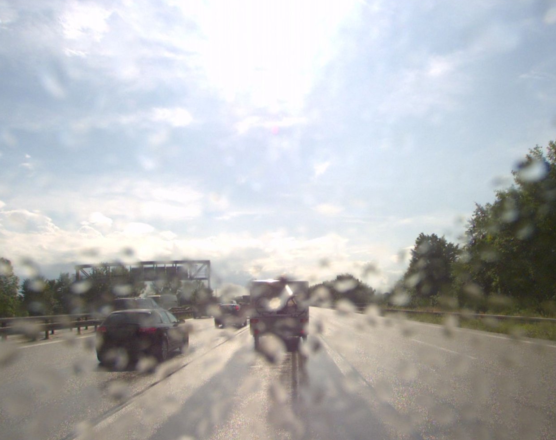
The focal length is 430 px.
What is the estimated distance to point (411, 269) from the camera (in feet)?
158

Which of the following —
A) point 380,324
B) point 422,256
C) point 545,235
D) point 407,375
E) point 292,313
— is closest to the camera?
point 407,375

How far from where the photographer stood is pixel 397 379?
313 inches

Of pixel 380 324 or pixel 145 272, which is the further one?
pixel 145 272

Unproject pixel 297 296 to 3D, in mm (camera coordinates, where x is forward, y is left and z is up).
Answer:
(15034, -686, -2679)

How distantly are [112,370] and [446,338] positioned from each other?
13.1m

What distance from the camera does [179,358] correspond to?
11.6 m

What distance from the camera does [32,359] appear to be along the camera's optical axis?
1176cm

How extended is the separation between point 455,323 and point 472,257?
38.1 feet

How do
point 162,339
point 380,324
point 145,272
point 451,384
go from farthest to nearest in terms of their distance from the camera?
1. point 145,272
2. point 380,324
3. point 162,339
4. point 451,384

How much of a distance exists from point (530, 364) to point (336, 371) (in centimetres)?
468

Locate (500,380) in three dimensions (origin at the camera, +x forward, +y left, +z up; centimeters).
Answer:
(769, -417, -296)

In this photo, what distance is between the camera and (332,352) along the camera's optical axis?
12.7 metres

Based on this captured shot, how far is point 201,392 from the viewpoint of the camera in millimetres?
7183

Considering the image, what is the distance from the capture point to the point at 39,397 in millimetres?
6908

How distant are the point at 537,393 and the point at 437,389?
1515 mm

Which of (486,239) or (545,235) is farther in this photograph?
(486,239)

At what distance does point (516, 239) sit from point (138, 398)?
25092 mm

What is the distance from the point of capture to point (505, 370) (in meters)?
8.84

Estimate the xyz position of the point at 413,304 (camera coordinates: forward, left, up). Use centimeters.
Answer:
(4486, -1433, -880)

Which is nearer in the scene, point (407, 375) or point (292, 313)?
point (407, 375)

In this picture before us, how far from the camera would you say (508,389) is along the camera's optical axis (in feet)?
22.7

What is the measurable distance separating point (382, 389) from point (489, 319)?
1838cm
